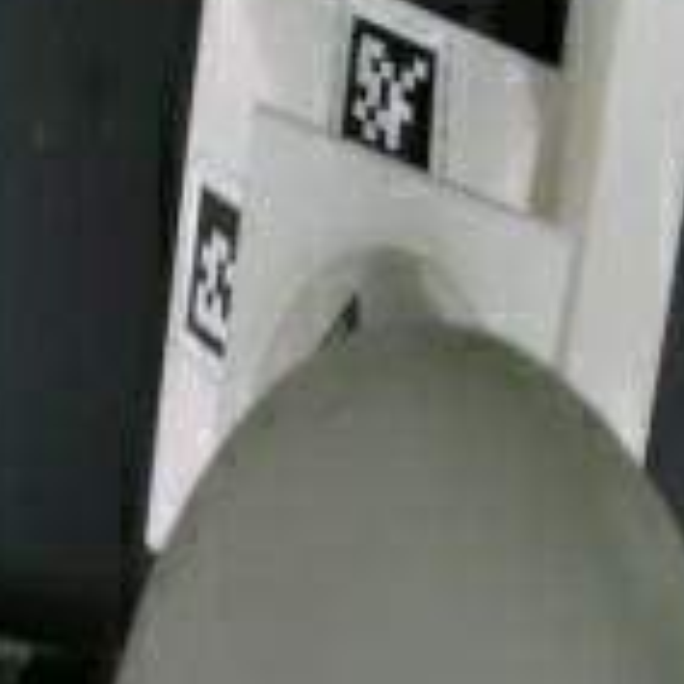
**What's the distance to the point at (146,570) from the camera position in inches? A rough figure will do.**
Approx. 8 inches

**What's the distance to the point at (12,233) from the camera position in inches? A rough figure will do.**
Approx. 7 inches

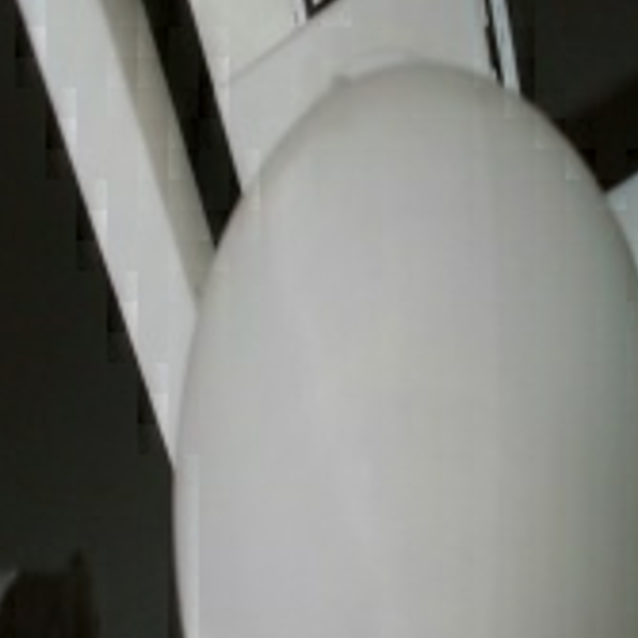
**What's the distance to the point at (578,43) from the camera position in inches? A rough figure will do.**
Approx. 7 inches

**What's the distance to the point at (112,555) from the camera position in inches? A rough figure will do.**
Approx. 9 inches

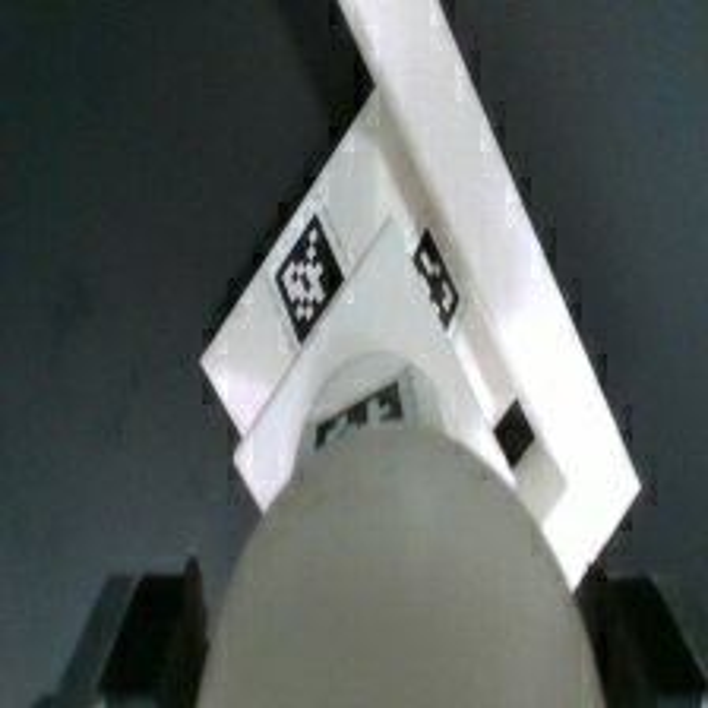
**What's the distance to the point at (621,342) from the camera position in inches? A rough figure will do.**
Approx. 8 inches

**What's the distance to the point at (535,384) from the camera position in inches? A rough figure will do.**
Approx. 7 inches

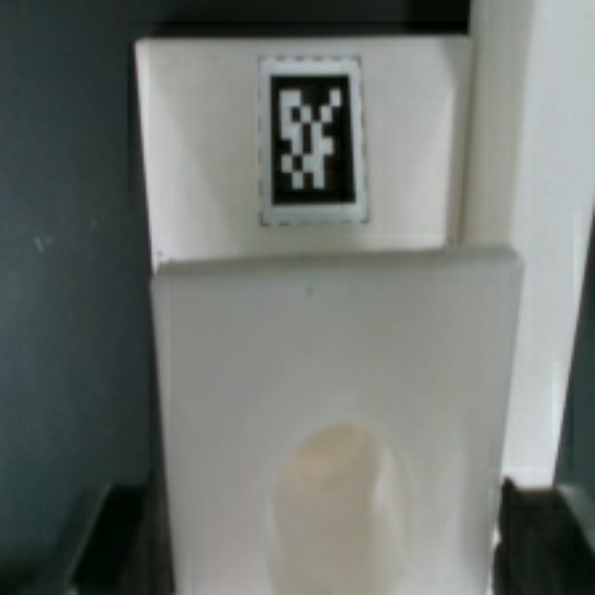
**What's the distance to the point at (567,30) from the camera position in inches? A rough figure will do.**
Approx. 3 inches

**What's the distance to the point at (150,272) from the camera position in inches? A rough figure will do.**
Approx. 5 inches

